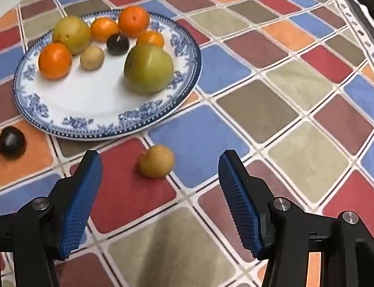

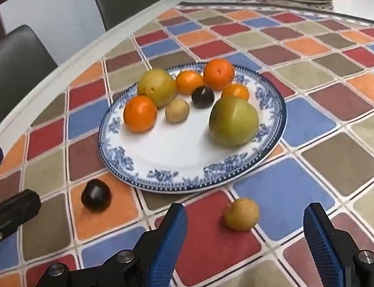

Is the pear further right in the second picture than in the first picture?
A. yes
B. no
A

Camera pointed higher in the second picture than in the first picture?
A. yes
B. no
A

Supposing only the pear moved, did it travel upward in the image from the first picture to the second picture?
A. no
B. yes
A

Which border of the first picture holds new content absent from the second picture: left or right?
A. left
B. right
B

